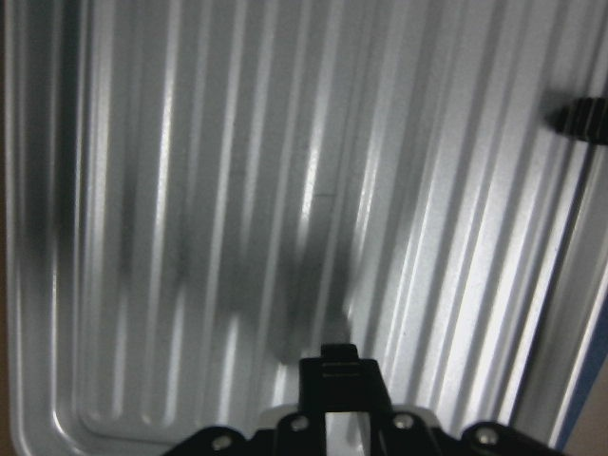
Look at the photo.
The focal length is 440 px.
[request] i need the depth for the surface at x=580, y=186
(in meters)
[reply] 0.155 m
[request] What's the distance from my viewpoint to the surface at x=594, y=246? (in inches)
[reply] 6.2 in
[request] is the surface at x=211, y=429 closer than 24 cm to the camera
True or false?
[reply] true
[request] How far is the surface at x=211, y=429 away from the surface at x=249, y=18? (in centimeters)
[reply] 12.1 cm
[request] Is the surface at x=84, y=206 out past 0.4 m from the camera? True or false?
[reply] false
